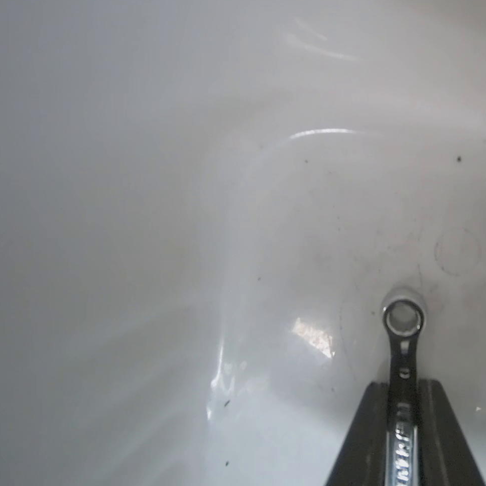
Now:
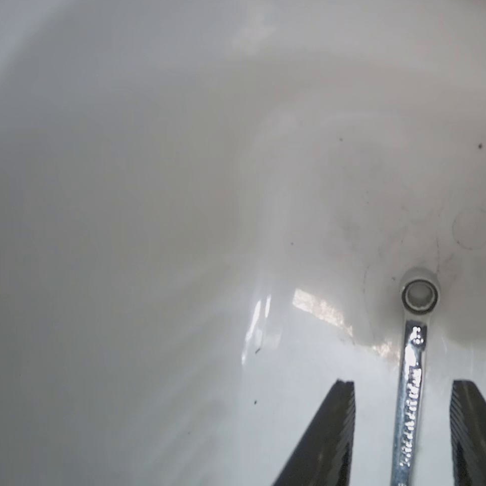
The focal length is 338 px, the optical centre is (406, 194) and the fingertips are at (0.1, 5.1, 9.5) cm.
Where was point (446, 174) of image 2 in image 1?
[423, 192]
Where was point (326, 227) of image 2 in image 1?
[296, 256]
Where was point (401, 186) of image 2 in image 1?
[375, 207]
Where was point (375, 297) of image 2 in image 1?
[353, 334]
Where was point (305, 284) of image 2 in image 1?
[278, 319]
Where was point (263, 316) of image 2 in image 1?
[231, 361]
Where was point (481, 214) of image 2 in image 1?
[466, 235]
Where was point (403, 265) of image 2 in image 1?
[383, 293]
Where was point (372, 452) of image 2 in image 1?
out of view
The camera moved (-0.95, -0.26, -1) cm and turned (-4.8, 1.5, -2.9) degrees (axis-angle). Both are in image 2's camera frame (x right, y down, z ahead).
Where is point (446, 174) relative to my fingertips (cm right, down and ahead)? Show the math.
Match in image 1: (423, 192)
Lens distortion: small
Corrected for the turn = (423, 192) rotated by (4.8, -1.5, 2.9) degrees = (415, 164)
Disparity in x = 415 - 446 = -31 px
Pixels from centre = 415 - 406 = 9 px
Depth = (focal length * move right - pixels from centre * move ahead) / disparity = (338 * (-0.95) - 9 * (-1)) / (-31) = (-321.1 - (-9)) / (-31) = -312.1 / (-31) = 10.1 cm
Right of the camera = (x - centre x) * depth / focal length = (446 - 406) * 10.1 / 338 = 1.2 cm
Down from the camera = (y - centre y) * depth / focal length = (174 - 194) * 10.1 / 338 = -0.6 cm
From the fingertips = (right, down, depth) - fingertips = (1.2, -0.6, 10.1) - (0.1, 5.1, 9.5) = (1.1, -5.7, 0.6) cm
Between the fingers? no
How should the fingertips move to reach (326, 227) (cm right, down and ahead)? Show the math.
Match in image 1: (296, 256)
Lens distortion: small
Corrected for the turn = (296, 256) rotated by (4.8, -1.5, 2.9) degrees = (285, 222)
Disparity in x = 285 - 326 = -41 px
Pixels from centre = 285 - 406 = -121 px
Depth = (focal length * move right - pixels from centre * move ahead) / disparity = (338 * (-0.95) - (-121) * (-1)) / (-41) = (-321.1 - 121) / (-41) = -442.1 / (-41) = 10.8 cm
Right of the camera = (x - centre x) * depth / focal length = (326 - 406) * 10.8 / 338 = -2.6 cm
Down from the camera = (y - centre y) * depth / focal length = (227 - 194) * 10.8 / 338 = 1.1 cm
From the fingertips = (right, down, depth) - fingertips = (-2.6, 1.1, 10.8) - (0.1, 5.1, 9.5) = (-2.7, -4.0, 1.3) cm
Between the fingers? no
